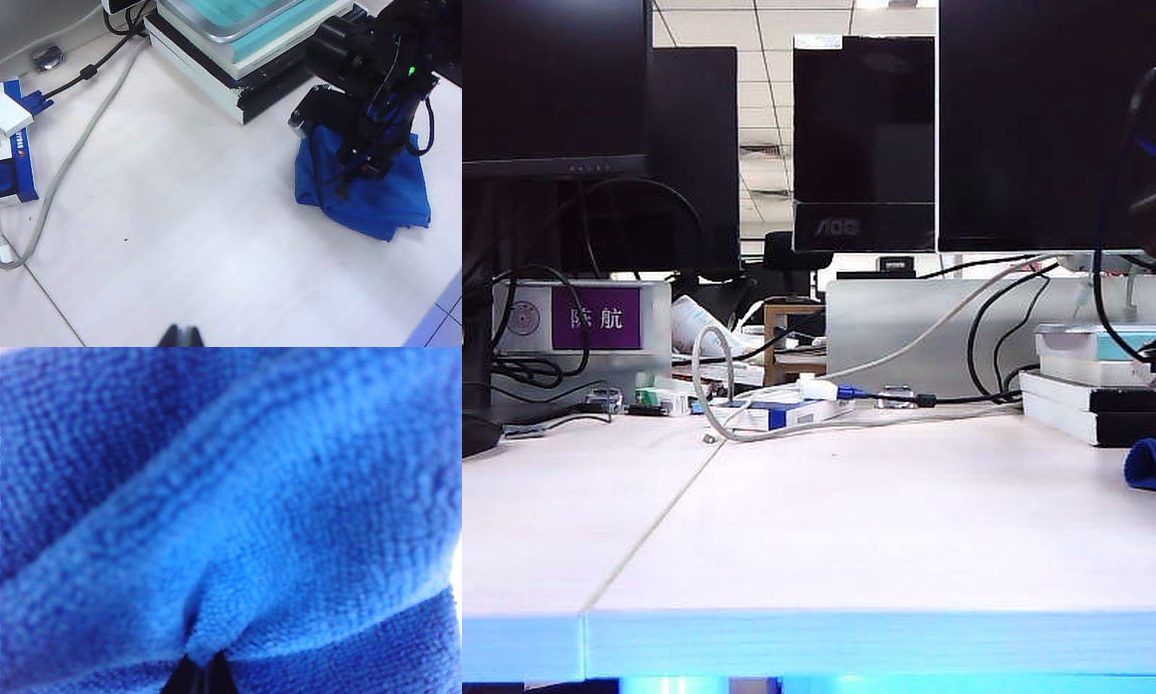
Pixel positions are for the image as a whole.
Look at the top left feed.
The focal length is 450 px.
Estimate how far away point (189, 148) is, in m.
0.612
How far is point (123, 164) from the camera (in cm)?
59.1
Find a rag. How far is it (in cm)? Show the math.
Position in the image: (376, 195)
Endpoints: (294, 167), (430, 205)
Apparent size = √((430 - 294)² + (205 - 167)²) = 141 px
True size ≈ 16.8 cm
Depth = focal length × true size / apparent size = 450 × 16.8 / 141 = 53.6 cm
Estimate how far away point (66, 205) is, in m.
0.551
